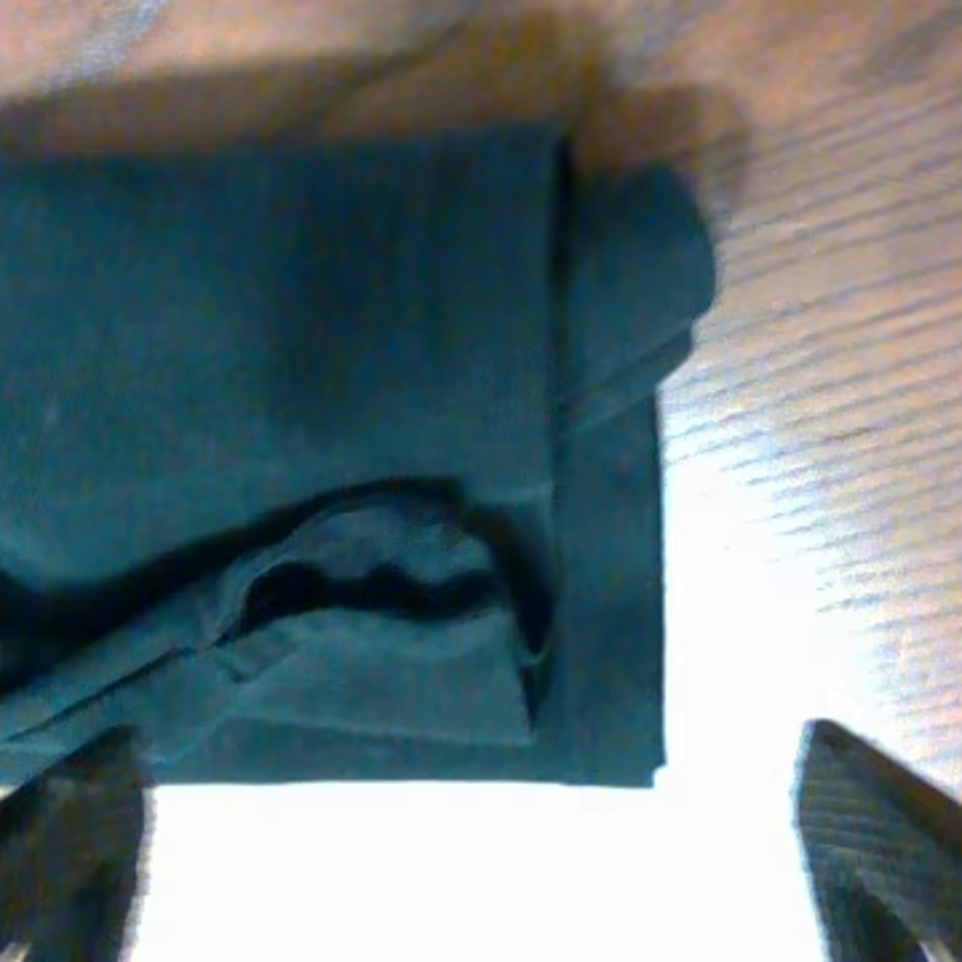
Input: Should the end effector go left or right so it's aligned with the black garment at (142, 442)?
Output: Left.
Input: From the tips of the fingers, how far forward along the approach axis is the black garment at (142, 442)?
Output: About 2.2 inches.
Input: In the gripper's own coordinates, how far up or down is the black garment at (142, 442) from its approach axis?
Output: 0.7 inches up.
